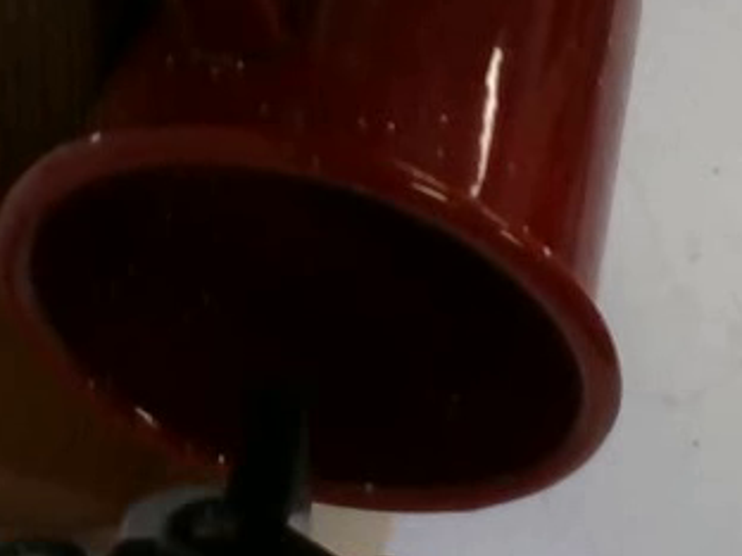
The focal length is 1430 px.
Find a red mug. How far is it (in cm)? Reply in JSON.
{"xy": [222, 255], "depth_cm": 26.8}
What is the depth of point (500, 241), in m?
0.193
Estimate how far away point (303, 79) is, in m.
0.203
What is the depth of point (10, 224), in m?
0.218
